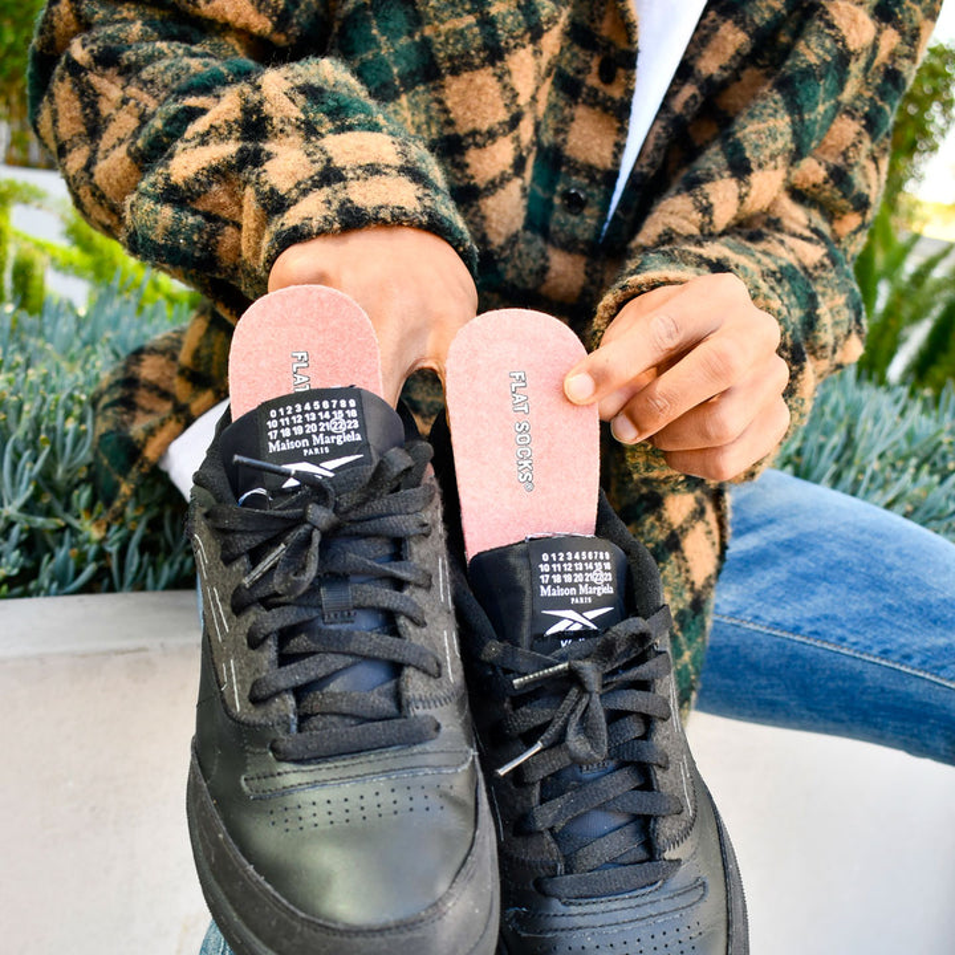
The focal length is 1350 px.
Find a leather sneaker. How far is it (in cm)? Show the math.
Pixel: (332, 695)
Edges: (304, 393), (360, 954)
Apparent size = √((360 − 304)² + (954 − 393)²) = 564 px
Real size ≈ 21.2 cm
Distance = focal length × real size ÷ apparent size = 1350 × 21.2 ÷ 564 = 50.7 cm
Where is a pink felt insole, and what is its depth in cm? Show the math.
Pixel: (520, 431)
Edges: (507, 309), (531, 535)
Apparent size = √((531 − 507)² + (535 − 309)²) = 227 px
Real size ≈ 9.9 cm
Distance = focal length × real size ÷ apparent size = 1350 × 9.9 ÷ 227 = 58.9 cm
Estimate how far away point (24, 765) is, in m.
0.67
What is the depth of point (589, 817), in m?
0.53
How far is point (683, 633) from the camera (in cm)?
68.1
